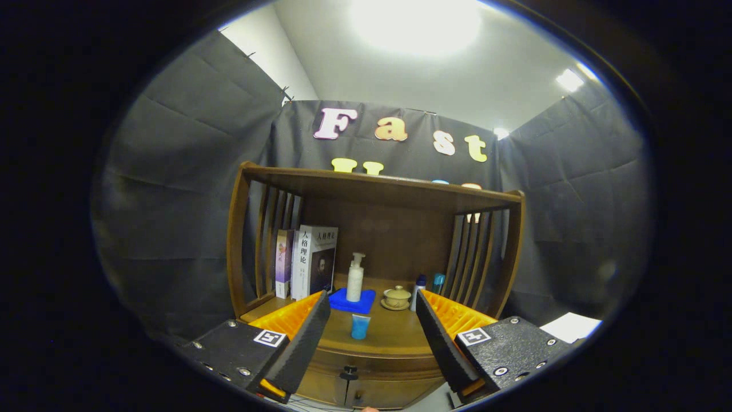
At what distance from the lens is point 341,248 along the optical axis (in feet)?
2.039

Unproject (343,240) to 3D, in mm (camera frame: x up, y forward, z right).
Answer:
(-105, 623, -95)

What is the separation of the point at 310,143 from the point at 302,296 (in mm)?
990

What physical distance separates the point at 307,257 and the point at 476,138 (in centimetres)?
142.2

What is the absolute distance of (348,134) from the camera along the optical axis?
1.079 meters

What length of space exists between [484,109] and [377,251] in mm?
2327

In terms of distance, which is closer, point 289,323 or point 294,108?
point 289,323

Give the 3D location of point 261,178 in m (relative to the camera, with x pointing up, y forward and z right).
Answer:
(0.085, 0.339, -0.231)

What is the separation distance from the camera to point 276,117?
104.6 cm

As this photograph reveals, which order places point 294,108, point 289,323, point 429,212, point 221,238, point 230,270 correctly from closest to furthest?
point 289,323 < point 230,270 < point 429,212 < point 221,238 < point 294,108

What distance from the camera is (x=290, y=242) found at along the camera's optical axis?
18.61 inches

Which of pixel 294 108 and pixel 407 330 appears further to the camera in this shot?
pixel 294 108

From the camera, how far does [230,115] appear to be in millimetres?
691

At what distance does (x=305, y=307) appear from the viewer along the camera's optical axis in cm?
11.4

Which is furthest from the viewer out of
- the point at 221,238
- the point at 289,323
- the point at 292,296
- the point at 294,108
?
the point at 294,108

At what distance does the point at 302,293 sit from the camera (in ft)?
1.348

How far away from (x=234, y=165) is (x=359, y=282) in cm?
94.2

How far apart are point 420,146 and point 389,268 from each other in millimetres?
895

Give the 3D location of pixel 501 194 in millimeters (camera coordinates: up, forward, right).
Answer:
(39, 271, 228)

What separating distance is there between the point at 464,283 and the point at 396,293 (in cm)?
19.8

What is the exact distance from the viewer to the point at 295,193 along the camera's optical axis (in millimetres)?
536

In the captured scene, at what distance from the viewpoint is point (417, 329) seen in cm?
37.2

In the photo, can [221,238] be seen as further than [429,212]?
Yes
